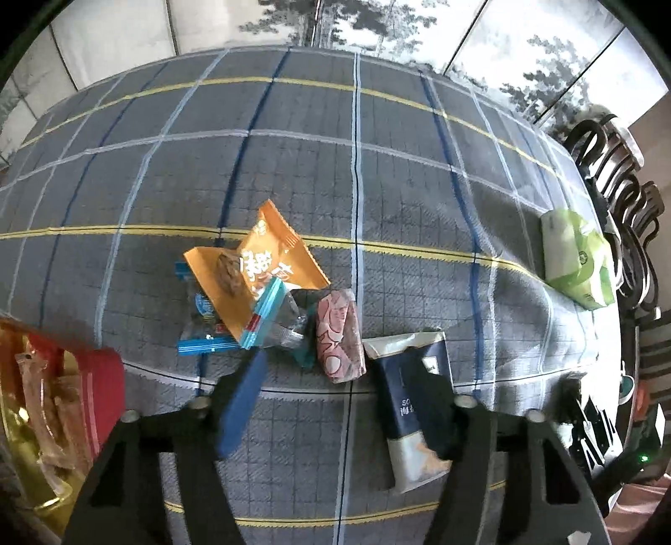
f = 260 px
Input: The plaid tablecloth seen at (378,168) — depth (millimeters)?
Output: Approx. 216 millimeters
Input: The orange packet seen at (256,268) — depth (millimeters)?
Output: Approx. 143 millimeters
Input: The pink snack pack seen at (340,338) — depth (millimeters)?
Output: Approx. 144 millimeters
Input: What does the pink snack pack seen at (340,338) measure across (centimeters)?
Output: Approx. 2.5 centimeters
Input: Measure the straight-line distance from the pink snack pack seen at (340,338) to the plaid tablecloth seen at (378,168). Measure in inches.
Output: Approx. 6.2 inches
